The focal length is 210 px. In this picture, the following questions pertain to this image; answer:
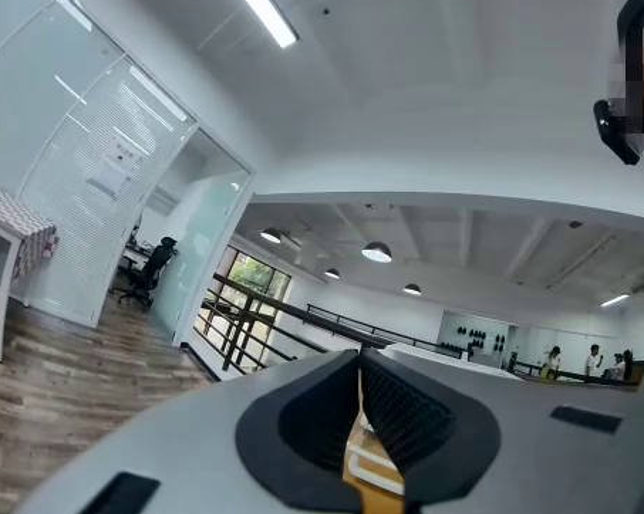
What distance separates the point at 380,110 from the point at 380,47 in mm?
772

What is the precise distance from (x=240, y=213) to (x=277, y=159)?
1008 mm

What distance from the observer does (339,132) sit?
2.541 metres

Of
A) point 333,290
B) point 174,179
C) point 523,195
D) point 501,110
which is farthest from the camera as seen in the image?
point 333,290

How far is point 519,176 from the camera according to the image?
113.6 centimetres

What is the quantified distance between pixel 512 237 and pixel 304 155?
15.701ft

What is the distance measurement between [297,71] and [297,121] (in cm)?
84.0

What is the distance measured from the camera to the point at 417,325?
658.6 cm

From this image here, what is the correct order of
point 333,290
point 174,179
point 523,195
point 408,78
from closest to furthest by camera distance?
point 523,195, point 408,78, point 174,179, point 333,290

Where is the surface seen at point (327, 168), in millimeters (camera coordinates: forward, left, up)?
(2347, -47, 1019)

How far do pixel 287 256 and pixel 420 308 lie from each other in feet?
15.683

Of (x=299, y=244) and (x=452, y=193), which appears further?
(x=299, y=244)

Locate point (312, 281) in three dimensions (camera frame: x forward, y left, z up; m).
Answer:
(8.577, 0.406, -0.990)

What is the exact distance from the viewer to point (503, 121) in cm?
135.5

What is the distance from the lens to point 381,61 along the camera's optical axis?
76.14 inches

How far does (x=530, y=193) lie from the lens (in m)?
1.051

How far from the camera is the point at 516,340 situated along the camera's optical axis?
5001 mm

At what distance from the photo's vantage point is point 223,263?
6595 mm

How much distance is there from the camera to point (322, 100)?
8.638 ft

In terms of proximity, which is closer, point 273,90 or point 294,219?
point 273,90

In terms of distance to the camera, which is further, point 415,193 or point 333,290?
point 333,290

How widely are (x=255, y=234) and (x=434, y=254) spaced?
17.856 ft

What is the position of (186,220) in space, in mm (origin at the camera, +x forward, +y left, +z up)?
(3181, 2151, 546)
